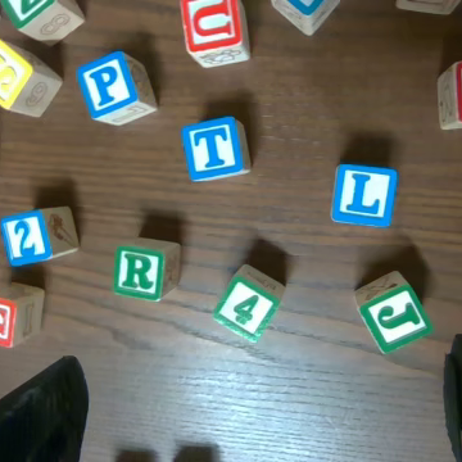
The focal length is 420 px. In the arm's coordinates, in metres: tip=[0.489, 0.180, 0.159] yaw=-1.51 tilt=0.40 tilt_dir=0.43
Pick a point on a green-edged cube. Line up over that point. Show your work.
Green-edged cube: pixel (250, 302)
Going straight down, the gripper lands at: (295, 270)
Gap right in the image ≈ -0.023 m
Gap up in the image ≈ -0.014 m
Image right, in the arm's axes = (cos(yaw), sin(yaw)) = (cos(-1.51), sin(-1.51)) = (0.061, -0.998)
Image up, in the arm's axes = (-sin(yaw), cos(yaw)) = (0.998, 0.061)
Move = gap right × image right + gap up × image up = -0.023 × (0.061, -0.998) + (-0.014) × (0.998, 0.061) = (-0.015, 0.022) m
Goal = tip + move = (0.489, 0.180) + (-0.015, 0.022) = (0.474, 0.202) m
Distance to move = √((-0.015)² + 0.022²) = 0.027 m
Lined up before the move (within 0.02 m)? 0.027 ≥ 0.02, so no
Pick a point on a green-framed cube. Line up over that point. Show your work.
Green-framed cube: pixel (148, 257)
Going straight down, the gripper lands at: (295, 270)
Gap right in the image ≈ -0.082 m
Gap up in the image ≈ 0.010 m
Image right, in the arm's axes = (cos(yaw), sin(yaw)) = (cos(-1.51), sin(-1.51)) = (0.061, -0.998)
Image up, in the arm's axes = (-sin(yaw), cos(yaw)) = (0.998, 0.061)
Move = gap right × image right + gap up × image up = -0.082 × (0.061, -0.998) + 0.010 × (0.998, 0.061) = (0.005, 0.082) m
Goal = tip + move = (0.489, 0.180) + (0.005, 0.082) = (0.494, 0.262) m
Distance to move = √(0.005² + 0.082²) = 0.082 m
Lined up before the move (within 0.02 m)? 0.082 ≥ 0.02, so no
